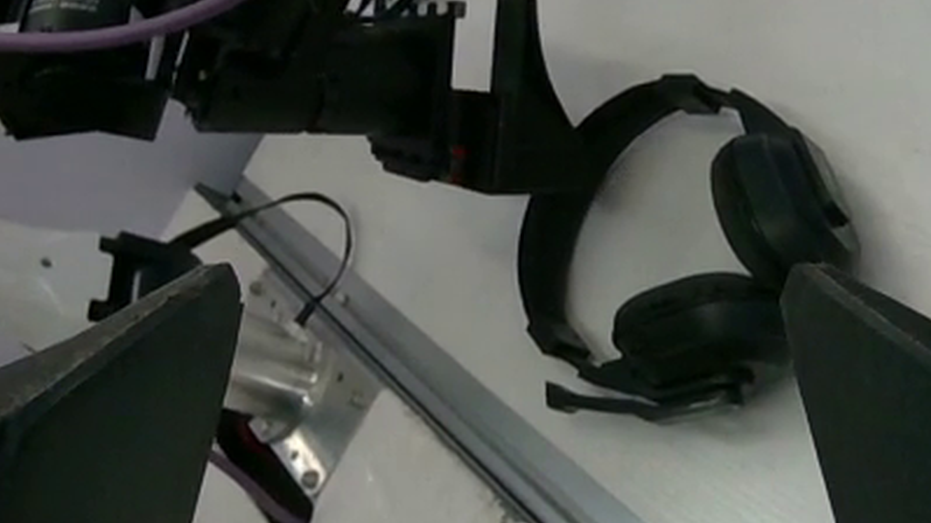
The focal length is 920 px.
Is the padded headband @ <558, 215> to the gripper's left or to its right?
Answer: Right!
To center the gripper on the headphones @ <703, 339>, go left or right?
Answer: Should be right.
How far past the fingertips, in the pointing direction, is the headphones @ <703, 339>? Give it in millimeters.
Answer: Roughly 115 mm ahead of the tips.
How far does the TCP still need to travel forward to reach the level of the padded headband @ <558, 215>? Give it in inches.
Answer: 9.8 in forward.
